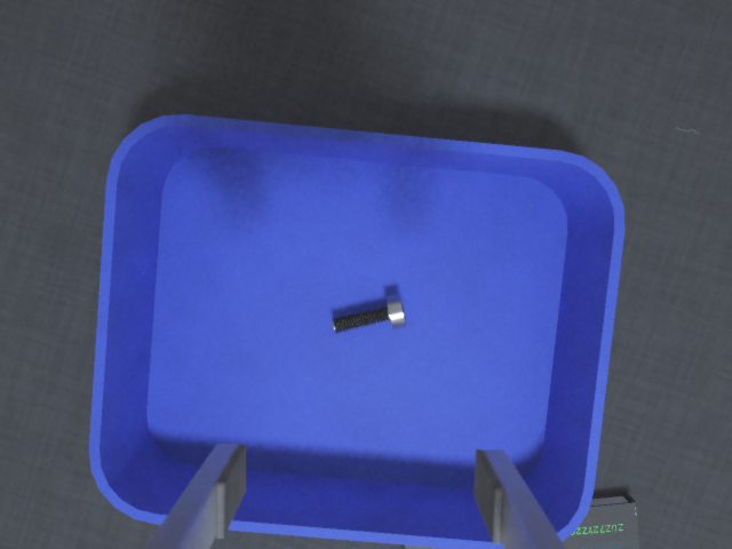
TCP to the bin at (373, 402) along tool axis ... 16.3 cm
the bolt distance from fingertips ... 15.1 cm
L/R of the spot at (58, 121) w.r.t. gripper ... left
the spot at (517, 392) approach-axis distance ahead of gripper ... 16.4 cm
